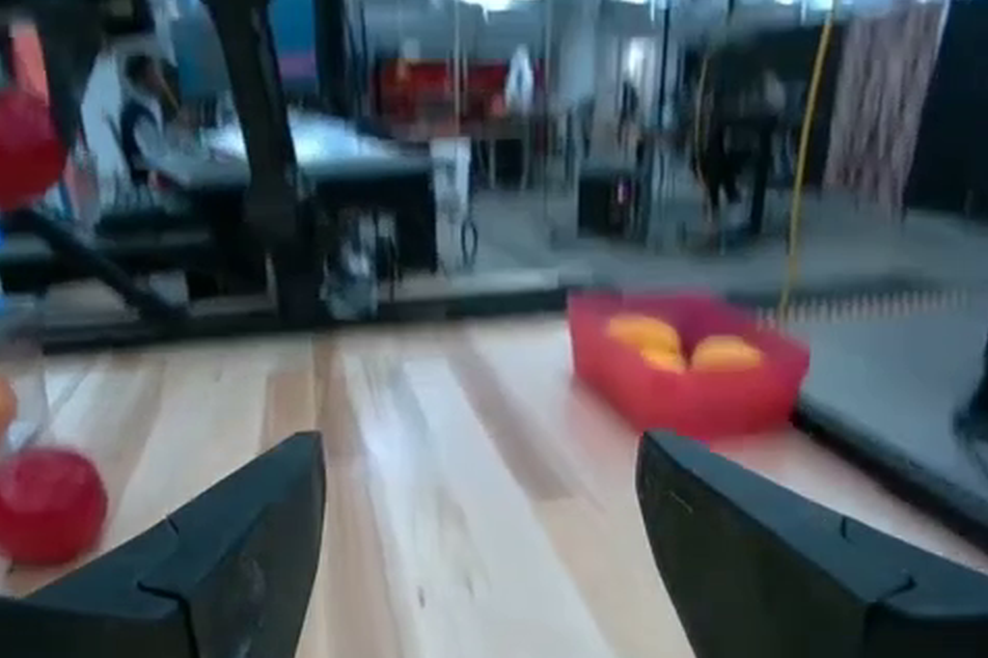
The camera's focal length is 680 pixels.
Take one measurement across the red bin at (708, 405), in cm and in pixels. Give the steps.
True span ≈ 18.8 cm
Opposite edges: (574, 364), (807, 369)
Apparent span = sqrt((807 - 574)^2 + (369 - 364)^2) = 233 px
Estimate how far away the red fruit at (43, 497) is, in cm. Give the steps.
True span ≈ 6.4 cm
Opposite edges: (43, 449), (43, 563)
Apparent span = 563 - 449 = 114 px
Depth = focal length * true span / apparent span = 680 * 6.4 / 114 = 38.2 cm
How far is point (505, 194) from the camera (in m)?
5.079
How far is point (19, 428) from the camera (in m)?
0.551
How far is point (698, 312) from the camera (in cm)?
61.3
